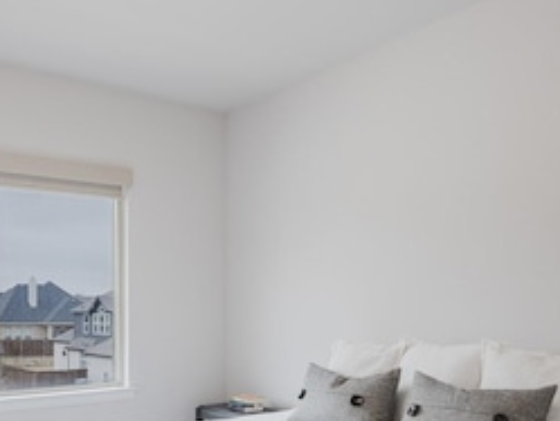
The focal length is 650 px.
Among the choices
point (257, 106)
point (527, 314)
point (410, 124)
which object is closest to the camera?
point (527, 314)

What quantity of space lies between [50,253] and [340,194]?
1.77 metres

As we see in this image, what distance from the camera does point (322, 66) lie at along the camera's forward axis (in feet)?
13.1

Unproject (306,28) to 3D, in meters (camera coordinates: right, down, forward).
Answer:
(0.11, -0.88, 3.46)

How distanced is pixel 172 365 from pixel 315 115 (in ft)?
5.95

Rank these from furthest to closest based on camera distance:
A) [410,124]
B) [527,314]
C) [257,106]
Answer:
[257,106] > [410,124] > [527,314]

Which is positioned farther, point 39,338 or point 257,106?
point 257,106

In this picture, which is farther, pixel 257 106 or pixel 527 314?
pixel 257 106

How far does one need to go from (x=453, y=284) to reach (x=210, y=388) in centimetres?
192

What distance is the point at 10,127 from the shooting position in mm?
3651

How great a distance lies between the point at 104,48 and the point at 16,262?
1.31 metres

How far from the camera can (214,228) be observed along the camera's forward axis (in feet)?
15.0

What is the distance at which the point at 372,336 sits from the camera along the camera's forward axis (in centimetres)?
353

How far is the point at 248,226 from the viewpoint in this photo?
4.45 metres

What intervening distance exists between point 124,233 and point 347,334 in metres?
1.55

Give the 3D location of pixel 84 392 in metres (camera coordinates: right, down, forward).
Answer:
(-1.20, 1.11, 3.76)

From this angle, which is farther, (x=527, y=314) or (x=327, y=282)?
(x=327, y=282)

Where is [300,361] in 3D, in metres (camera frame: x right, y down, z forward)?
(0.11, 0.93, 3.93)

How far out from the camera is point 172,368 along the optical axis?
13.7 ft

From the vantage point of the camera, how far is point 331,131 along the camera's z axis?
3.96 m

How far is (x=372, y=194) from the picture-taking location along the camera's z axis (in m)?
3.69

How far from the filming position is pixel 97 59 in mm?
3690

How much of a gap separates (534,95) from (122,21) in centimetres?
190
